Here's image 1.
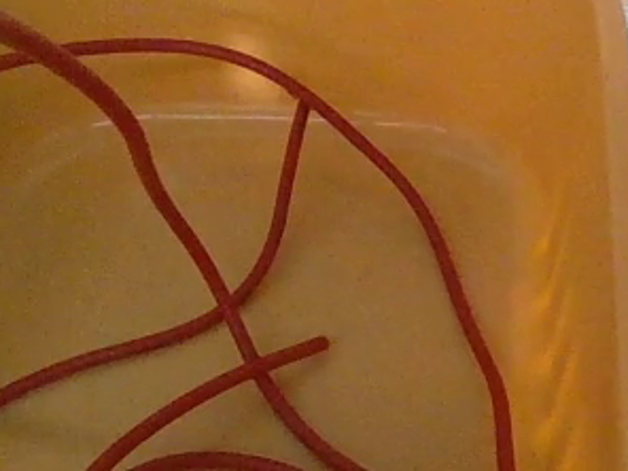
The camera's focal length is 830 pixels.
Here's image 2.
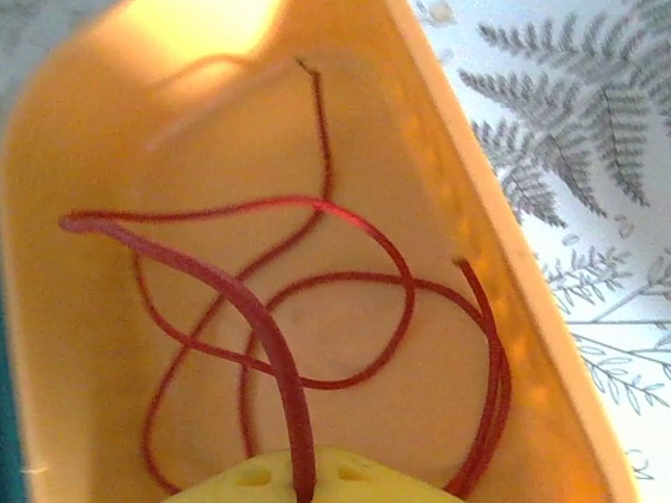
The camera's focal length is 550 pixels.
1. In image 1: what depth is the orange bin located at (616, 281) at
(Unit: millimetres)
108 millimetres
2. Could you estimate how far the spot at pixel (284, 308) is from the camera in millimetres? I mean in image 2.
218 millimetres
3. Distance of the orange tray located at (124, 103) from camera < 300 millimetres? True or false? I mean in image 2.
true
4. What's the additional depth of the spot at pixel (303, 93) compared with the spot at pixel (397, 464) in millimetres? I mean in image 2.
48 millimetres
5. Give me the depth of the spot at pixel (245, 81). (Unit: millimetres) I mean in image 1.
223 millimetres
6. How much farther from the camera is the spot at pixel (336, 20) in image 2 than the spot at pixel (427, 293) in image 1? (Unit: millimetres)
29 millimetres
